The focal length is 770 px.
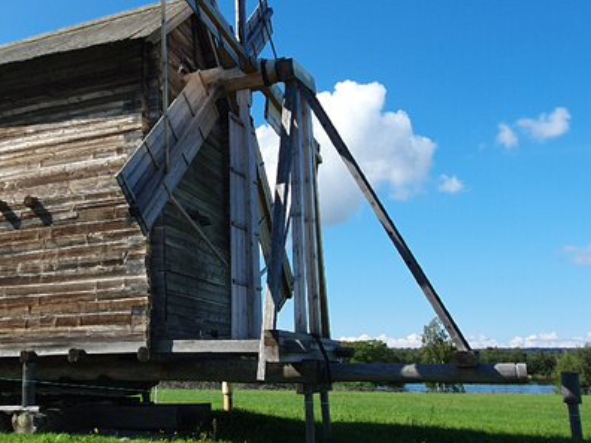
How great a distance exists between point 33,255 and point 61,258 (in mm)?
633

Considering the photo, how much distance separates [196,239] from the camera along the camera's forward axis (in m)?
14.6

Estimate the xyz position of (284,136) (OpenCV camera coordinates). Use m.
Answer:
(-0.28, -1.52, 13.50)

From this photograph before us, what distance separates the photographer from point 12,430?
12.6 m

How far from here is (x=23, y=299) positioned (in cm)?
1350

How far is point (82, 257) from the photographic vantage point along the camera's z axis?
13.2 m

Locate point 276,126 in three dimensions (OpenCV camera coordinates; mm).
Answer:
(-525, -2199, 17442)

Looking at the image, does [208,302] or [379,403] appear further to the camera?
[379,403]

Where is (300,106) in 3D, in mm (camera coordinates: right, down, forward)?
(11, -2038, 13492)

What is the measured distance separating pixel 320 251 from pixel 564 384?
5141mm

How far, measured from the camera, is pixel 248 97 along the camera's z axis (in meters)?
16.5

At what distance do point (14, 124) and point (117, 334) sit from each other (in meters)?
4.74

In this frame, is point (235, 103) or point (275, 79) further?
point (235, 103)

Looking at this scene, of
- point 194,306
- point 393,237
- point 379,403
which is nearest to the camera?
point 393,237

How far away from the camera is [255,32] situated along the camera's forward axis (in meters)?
15.7

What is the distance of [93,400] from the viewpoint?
17.0 m

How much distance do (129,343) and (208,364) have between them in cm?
135

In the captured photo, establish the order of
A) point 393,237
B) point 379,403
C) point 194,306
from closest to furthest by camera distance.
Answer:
point 393,237
point 194,306
point 379,403

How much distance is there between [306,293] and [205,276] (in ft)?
9.47

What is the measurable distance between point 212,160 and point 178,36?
264 centimetres

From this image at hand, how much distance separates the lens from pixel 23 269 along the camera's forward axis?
535 inches

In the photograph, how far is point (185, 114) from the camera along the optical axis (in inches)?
524

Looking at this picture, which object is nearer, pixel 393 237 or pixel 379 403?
pixel 393 237
